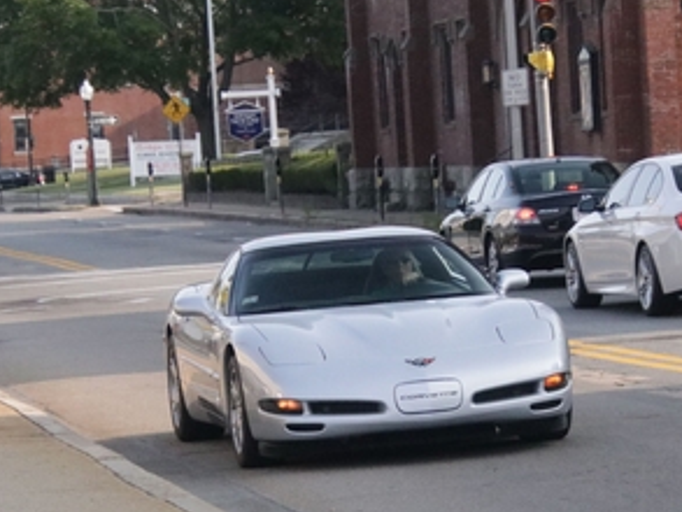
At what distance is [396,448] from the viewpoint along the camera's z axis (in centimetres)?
1289

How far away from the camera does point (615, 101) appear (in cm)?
4331

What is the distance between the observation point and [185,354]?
14.0 metres

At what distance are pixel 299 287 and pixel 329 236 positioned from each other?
21.3 inches

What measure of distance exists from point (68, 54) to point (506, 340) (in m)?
64.9

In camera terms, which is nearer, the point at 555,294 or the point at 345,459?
the point at 345,459

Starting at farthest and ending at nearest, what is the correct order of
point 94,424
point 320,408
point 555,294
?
point 555,294
point 94,424
point 320,408

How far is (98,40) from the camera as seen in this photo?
2989 inches

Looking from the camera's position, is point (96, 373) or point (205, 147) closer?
point (96, 373)

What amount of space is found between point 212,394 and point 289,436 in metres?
1.30

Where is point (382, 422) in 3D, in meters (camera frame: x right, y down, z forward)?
(0.23, 0.90, 11.79)

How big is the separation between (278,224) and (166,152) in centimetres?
2458

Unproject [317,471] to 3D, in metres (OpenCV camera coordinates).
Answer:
(-0.13, 1.20, 12.19)

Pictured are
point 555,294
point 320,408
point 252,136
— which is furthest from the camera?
point 252,136

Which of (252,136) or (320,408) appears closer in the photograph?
(320,408)

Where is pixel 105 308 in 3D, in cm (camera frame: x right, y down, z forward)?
(-310, 69, 2896)

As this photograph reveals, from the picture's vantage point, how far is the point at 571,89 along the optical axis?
4715cm

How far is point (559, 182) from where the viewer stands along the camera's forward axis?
2661cm

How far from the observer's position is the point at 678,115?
42858 millimetres

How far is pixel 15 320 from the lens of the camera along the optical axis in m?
28.1

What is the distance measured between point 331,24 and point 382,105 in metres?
18.4

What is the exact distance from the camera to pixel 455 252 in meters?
13.7

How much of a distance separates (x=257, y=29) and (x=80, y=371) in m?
59.4
